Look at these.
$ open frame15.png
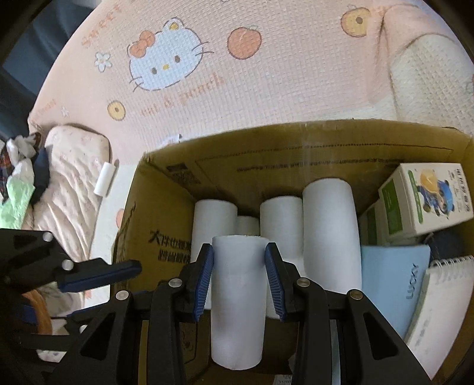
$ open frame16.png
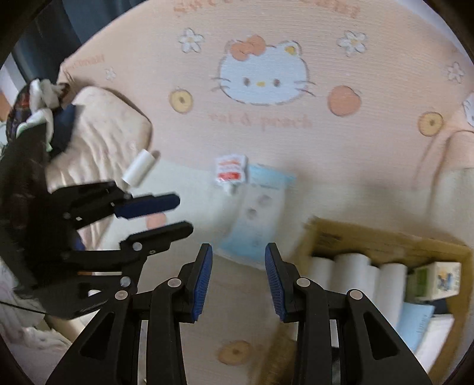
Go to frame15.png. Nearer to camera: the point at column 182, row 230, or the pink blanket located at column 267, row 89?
the point at column 182, row 230
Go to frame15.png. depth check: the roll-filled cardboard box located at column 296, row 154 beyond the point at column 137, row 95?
no
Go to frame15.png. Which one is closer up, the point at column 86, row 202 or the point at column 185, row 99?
the point at column 185, row 99
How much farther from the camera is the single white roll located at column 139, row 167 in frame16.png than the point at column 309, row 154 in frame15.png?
29.8 centimetres
